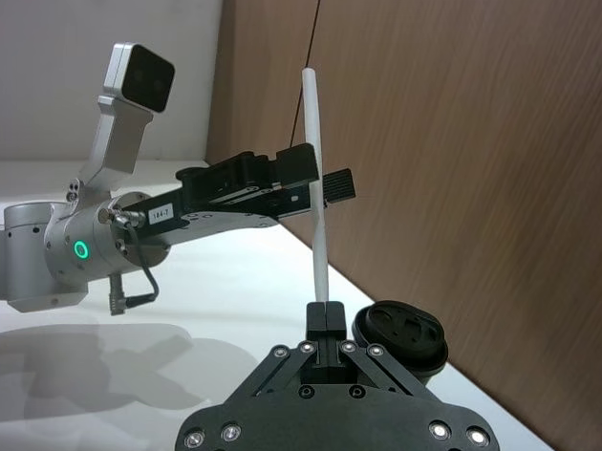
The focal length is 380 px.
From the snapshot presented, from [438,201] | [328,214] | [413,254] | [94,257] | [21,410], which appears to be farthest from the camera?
[328,214]

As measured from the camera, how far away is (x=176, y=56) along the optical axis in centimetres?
88.3

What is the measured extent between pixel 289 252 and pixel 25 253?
16.52 inches

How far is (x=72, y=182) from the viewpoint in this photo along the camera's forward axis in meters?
0.29

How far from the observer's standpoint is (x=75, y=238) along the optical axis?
0.867 feet

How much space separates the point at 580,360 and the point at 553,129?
0.23 metres

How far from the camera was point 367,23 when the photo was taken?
0.53 m

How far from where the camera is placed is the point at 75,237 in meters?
0.26

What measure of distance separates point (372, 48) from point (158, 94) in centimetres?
35.0

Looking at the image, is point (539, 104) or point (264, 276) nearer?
point (539, 104)

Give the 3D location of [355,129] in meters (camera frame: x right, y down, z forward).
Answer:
(0.084, -0.146, 0.571)

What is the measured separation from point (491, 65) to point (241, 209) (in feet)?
1.13

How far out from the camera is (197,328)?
0.45 m

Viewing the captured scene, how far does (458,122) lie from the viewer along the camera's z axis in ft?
1.44

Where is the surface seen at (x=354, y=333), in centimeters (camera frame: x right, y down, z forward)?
(5.0, 10.0, 34.7)

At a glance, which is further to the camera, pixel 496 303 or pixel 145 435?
pixel 496 303

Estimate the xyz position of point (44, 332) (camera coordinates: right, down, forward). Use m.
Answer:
(-0.274, 0.115, 0.397)

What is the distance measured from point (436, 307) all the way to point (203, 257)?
1.147 feet

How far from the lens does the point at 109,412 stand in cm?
32.9

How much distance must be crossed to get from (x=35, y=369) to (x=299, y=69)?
577 mm

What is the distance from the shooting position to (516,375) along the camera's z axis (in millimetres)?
415

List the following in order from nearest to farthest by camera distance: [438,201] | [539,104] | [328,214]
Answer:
1. [539,104]
2. [438,201]
3. [328,214]

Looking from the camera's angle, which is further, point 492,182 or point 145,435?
point 492,182
